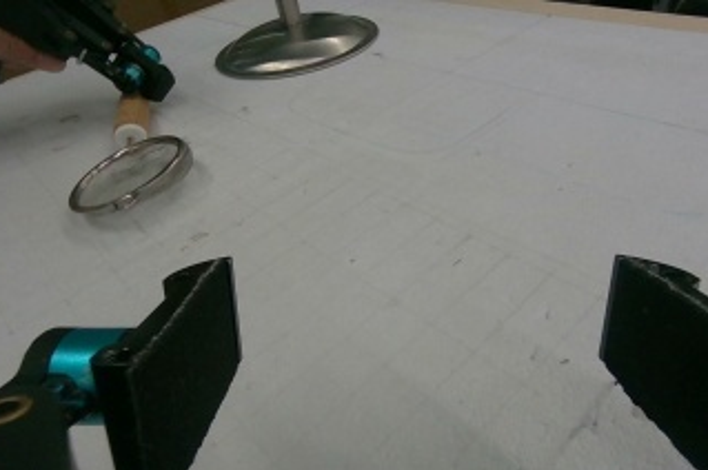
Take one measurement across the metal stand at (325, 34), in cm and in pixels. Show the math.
Real size ≈ 13.2 cm
Opposite edges: (234, 42), (376, 31)
Apparent size = √((376 - 234)² + (42 - 31)²) = 142 px
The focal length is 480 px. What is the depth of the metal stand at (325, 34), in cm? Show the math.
Distance from the camera = focal length × real size / apparent size = 480 × 13.2 / 142 = 44.6 cm
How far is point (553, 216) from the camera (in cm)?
20.7
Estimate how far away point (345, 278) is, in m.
0.198
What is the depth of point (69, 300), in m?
0.216
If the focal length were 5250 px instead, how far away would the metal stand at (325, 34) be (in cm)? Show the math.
Distance from the camera = focal length × real size / apparent size = 5250 × 13.2 / 142 = 488.0 cm
